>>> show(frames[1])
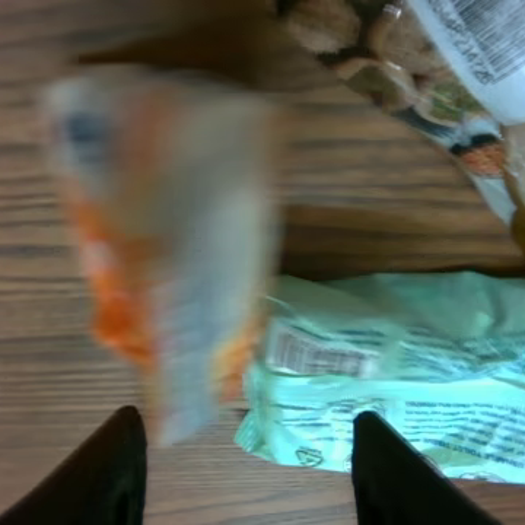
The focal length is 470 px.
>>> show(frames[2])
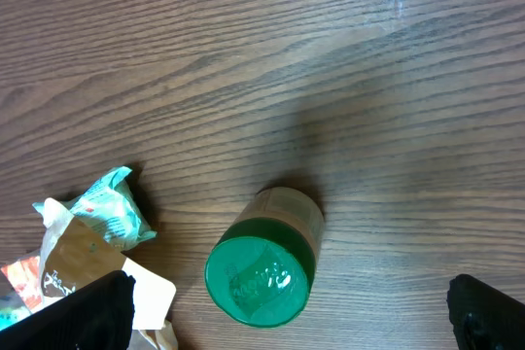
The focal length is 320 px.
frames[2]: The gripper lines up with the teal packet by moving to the left.
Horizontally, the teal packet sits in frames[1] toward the right.
